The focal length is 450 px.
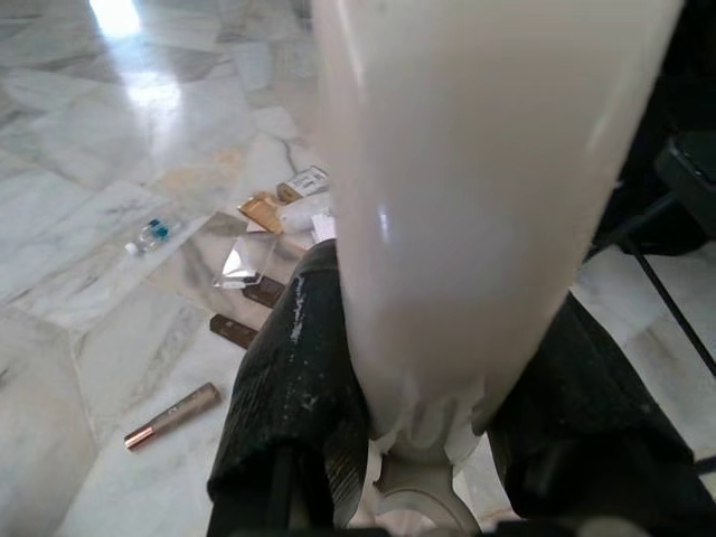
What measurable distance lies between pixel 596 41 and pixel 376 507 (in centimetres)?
7.0

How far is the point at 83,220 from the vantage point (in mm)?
1088

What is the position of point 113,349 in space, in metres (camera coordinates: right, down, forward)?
(-0.479, 0.162, 0.877)

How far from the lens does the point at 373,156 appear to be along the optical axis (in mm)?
62

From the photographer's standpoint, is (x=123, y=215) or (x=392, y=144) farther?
(x=123, y=215)

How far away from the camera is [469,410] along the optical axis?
0.211 ft

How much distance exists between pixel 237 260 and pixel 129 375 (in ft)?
1.046

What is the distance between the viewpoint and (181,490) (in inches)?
28.61

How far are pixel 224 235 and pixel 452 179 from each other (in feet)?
3.486

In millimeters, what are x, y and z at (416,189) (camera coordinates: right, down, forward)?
(8, -10, 62)

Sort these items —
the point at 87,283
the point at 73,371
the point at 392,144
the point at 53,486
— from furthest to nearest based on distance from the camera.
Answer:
1. the point at 87,283
2. the point at 73,371
3. the point at 53,486
4. the point at 392,144

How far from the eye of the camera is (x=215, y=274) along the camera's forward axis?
99.5 cm

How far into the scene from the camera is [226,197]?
45.35 inches

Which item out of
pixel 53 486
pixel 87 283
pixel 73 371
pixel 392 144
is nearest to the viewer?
pixel 392 144

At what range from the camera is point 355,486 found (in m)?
0.065

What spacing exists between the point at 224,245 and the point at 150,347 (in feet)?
0.921

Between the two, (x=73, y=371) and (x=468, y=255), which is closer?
(x=468, y=255)

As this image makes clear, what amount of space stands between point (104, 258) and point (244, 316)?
369 mm

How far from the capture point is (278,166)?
1235 millimetres

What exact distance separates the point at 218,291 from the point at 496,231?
96.2 centimetres

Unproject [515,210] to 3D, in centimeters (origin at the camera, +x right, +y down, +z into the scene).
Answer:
(2.1, -0.7, 6.1)

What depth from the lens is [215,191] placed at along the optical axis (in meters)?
1.163

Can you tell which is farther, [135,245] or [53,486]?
[135,245]
